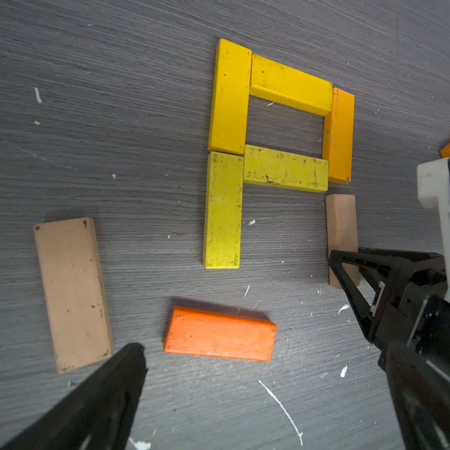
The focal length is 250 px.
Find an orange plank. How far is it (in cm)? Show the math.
Pixel: (339, 119)
Endpoints: (336, 182), (340, 89)
Apparent span = sqrt((340 - 336)^2 + (182 - 89)^2) = 93 px
Real span: about 9.3 cm
Distance = focal length * real span / apparent span = 250 * 9.3 / 93 = 25.0 cm
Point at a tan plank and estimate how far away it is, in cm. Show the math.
Pixel: (66, 242)
Endpoints: (62, 221), (87, 364)
Apparent span = sqrt((87 - 62)^2 + (364 - 221)^2) = 145 px
Real span: about 8.8 cm
Distance = focal length * real span / apparent span = 250 * 8.8 / 145 = 15.2 cm
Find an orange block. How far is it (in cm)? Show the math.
Pixel: (204, 333)
Endpoints: (168, 328), (273, 344)
Apparent span = sqrt((273 - 168)^2 + (344 - 328)^2) = 106 px
Real span: about 8.8 cm
Distance = focal length * real span / apparent span = 250 * 8.8 / 106 = 20.8 cm
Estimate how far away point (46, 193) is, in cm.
17.0
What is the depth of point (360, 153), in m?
0.291
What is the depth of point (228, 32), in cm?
23.3
